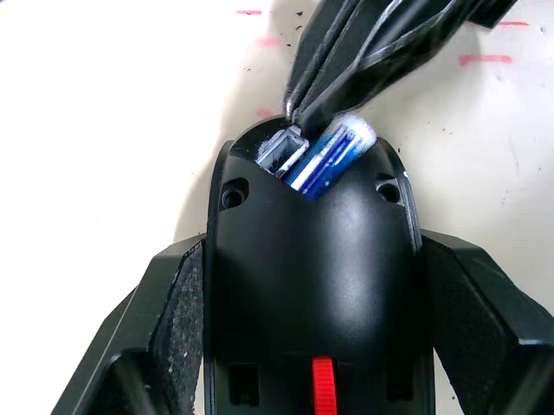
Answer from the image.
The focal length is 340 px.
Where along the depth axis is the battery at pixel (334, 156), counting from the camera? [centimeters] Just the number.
8.8
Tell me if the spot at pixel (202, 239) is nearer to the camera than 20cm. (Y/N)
Y
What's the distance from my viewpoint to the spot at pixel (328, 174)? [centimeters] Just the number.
8.6
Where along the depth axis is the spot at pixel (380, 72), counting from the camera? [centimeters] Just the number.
8.0
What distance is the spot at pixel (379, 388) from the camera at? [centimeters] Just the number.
7.3
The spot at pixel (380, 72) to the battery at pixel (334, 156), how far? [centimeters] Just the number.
2.3
